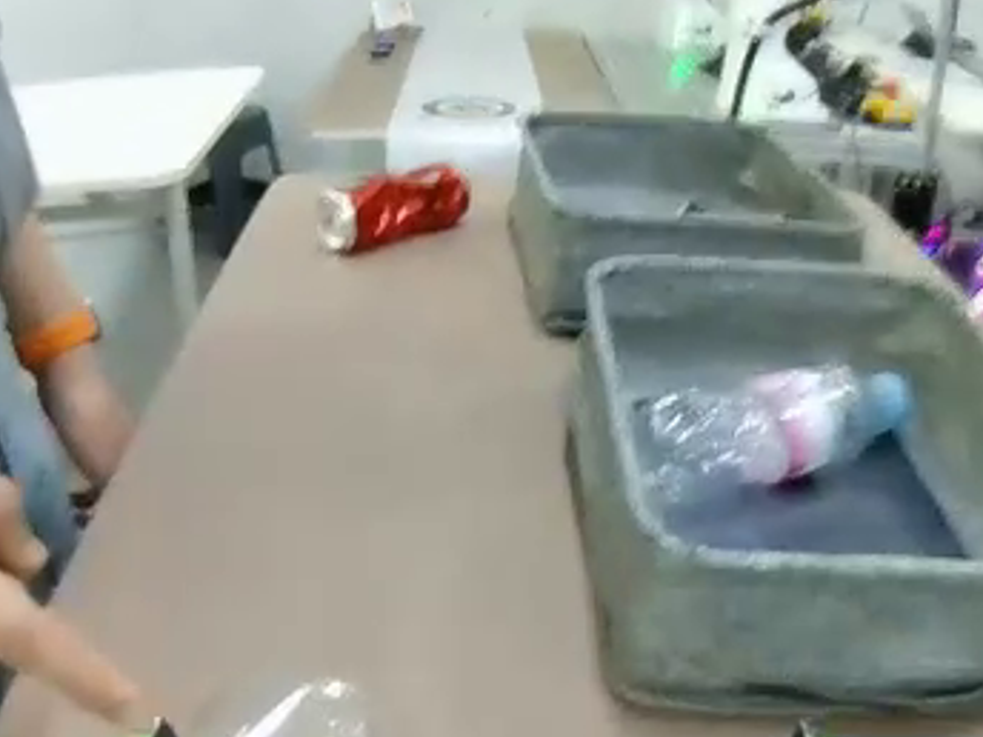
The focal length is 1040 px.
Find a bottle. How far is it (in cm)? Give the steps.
Position in the image: (792, 424)
Edge pixels: (767, 376), (787, 480)
Span in pixels = sqrt((787 - 767)**2 + (480 - 376)**2) = 106 px
True span ~ 5.4 cm
Depth = focal length * true span / span in pixels = 1040 * 5.4 / 106 = 53.0 cm
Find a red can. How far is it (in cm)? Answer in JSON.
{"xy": [392, 209], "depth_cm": 81.0}
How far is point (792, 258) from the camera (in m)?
0.641
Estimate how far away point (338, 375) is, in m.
0.638
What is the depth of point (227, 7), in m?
3.173
